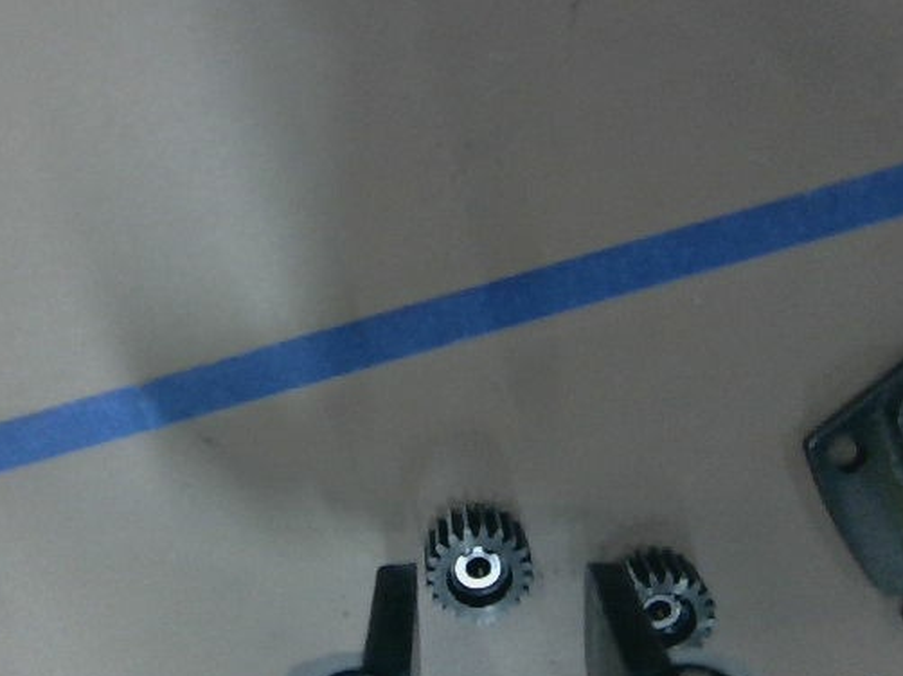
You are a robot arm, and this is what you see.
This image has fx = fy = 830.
[request] Ignore everything else; how wide is the small black bearing gear at pixel 477,556?
[reply] 2.1 cm
